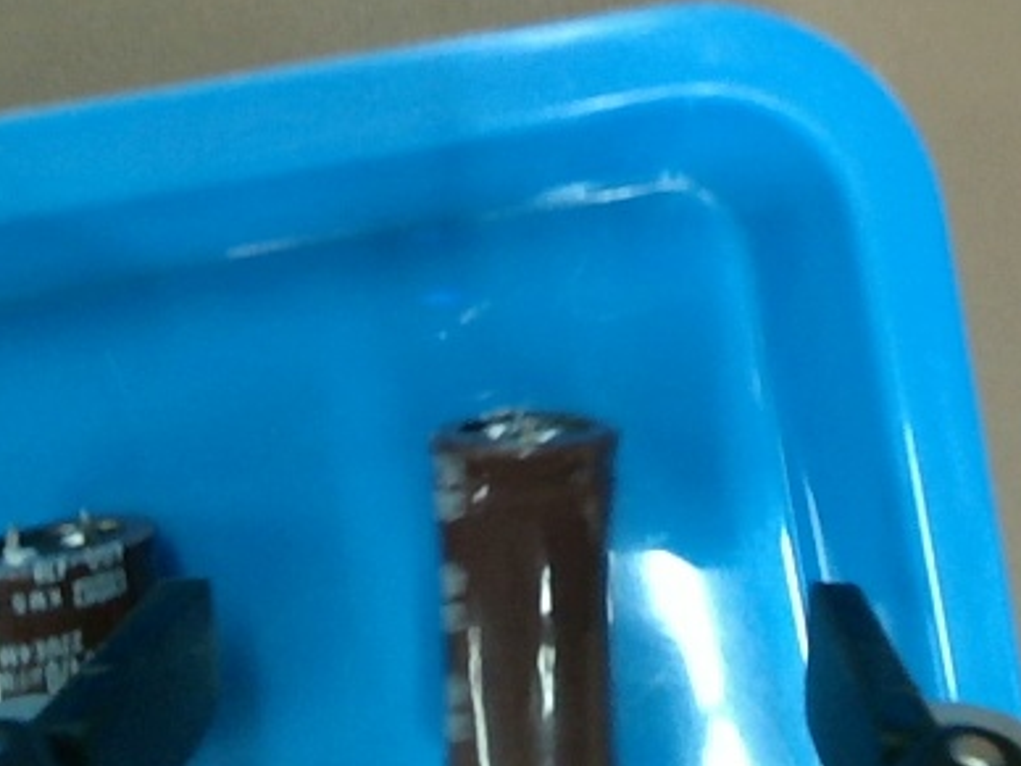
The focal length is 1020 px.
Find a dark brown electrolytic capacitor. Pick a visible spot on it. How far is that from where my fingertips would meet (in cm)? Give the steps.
Where the fingertips would meet: pixel (510, 639), depth ≈ 16.4 cm
Dark brown electrolytic capacitor: pixel (522, 477), depth ≈ 14.2 cm
Forward = object depth - fingertip depth = 14.2 - 16.4 = -2.2 cm
Right of the fingertips ≈ 0.3 cm
Down from the fingertips ≈ -3.1 cm
Straight-line distance = √(forward² + right² + down²) = √((-2.2)² + 0.3² + (-3.1)²) = 3.8 cm
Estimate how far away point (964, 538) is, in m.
0.15
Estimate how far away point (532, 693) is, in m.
0.14
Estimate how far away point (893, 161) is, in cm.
14.9
